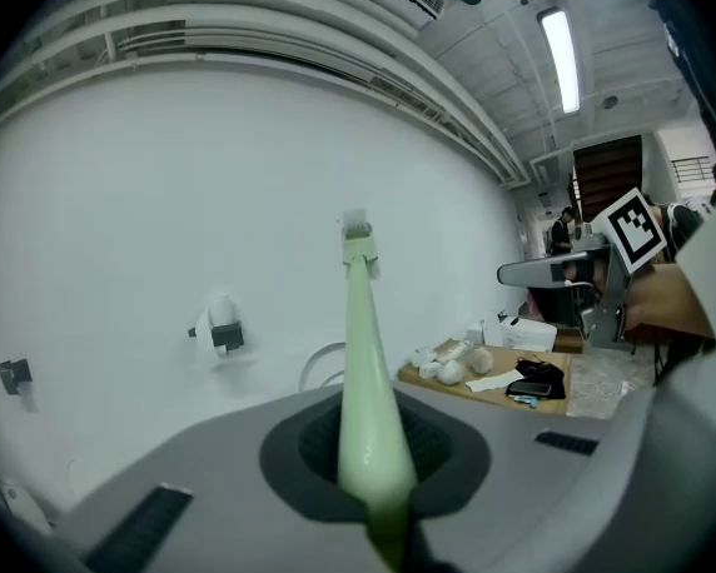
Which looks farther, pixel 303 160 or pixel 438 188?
pixel 438 188

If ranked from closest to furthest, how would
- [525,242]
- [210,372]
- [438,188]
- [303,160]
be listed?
[210,372], [303,160], [438,188], [525,242]

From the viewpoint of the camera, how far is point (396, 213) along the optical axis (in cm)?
108.4

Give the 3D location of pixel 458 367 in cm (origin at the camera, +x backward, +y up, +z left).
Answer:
(-78.8, -38.5, -47.6)

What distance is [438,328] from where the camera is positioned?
121.6 centimetres

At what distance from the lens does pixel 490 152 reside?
1757mm

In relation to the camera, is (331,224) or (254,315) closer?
(254,315)

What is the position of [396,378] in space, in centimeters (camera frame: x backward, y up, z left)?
(-98.8, -52.0, -21.3)

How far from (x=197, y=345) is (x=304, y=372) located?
1.166 ft

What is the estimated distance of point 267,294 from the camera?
2.293ft

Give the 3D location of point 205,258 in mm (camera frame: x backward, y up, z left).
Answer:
(-584, 104, 553)

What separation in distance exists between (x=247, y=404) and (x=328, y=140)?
51.53 inches

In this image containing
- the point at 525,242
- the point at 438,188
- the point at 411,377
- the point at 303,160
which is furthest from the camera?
the point at 525,242

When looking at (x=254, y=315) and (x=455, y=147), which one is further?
(x=455, y=147)

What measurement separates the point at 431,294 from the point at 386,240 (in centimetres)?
47.8

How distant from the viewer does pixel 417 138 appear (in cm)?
131.2

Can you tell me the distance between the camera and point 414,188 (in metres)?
1.20

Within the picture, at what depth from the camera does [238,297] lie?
64.1cm

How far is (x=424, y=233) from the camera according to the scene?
47.73 inches

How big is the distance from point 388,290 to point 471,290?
97.7 cm

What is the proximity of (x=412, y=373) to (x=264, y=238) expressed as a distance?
3.120ft

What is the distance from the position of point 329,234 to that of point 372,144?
723 mm

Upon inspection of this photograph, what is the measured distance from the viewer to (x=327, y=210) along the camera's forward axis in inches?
33.65
